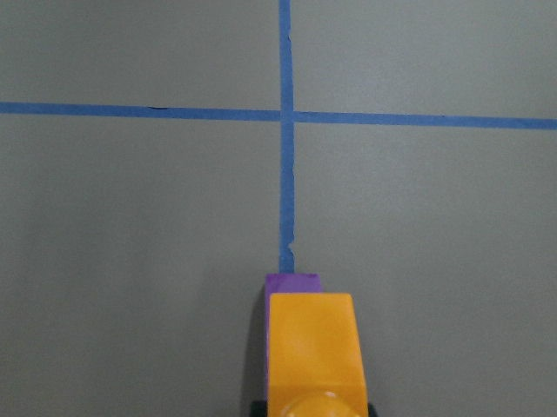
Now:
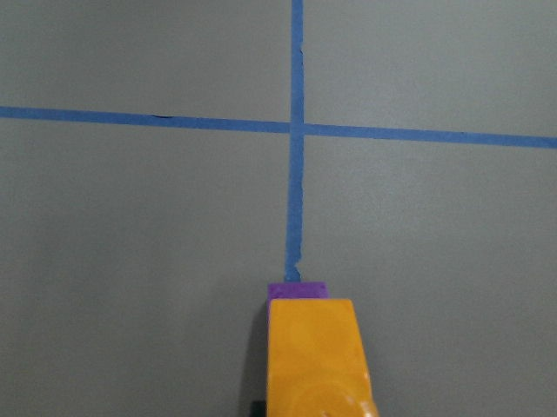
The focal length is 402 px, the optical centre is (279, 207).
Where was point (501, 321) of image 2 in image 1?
[477, 291]
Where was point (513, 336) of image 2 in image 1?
[488, 304]
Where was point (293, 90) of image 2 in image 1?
[282, 79]
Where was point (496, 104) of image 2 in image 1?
[476, 87]
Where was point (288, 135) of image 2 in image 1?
[279, 123]
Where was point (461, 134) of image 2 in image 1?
[443, 117]
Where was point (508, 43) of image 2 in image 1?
[488, 25]
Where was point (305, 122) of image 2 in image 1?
[295, 109]
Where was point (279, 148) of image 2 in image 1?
[271, 136]
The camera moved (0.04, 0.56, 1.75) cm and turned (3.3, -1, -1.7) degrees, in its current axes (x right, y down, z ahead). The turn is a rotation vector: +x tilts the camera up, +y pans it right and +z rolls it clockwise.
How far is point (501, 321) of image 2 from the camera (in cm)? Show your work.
Match in image 1: (477, 291)
Lens distortion: small
With the camera's turn undone = (477, 291) rotated by (-3.3, 1, 1.7) degrees = (486, 322)
Parallax in x = 486 - 501 = -15 px
Pixels from centre = 486 - 279 = 207 px
Depth = (focal length × move right - pixels from centre × move ahead) / parallax = (402 × 0.04 - 207 × 1.75) / (-15) = (16.08 - 362.25) / (-15) = -346.17 / (-15) = 23.1 cm
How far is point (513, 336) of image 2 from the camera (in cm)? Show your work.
Match in image 1: (488, 304)
Lens distortion: small
With the camera's turn undone = (488, 304) rotated by (-3.3, 1, 1.7) degrees = (497, 336)
Parallax in x = 497 - 513 = -16 px
Pixels from centre = 497 - 279 = 218 px
Depth = (focal length × move right - pixels from centre × move ahead) / parallax = (402 × 0.04 - 218 × 1.75) / (-16) = (16.08 - 381.5) / (-16) = -365.42 / (-16) = 22.8 cm
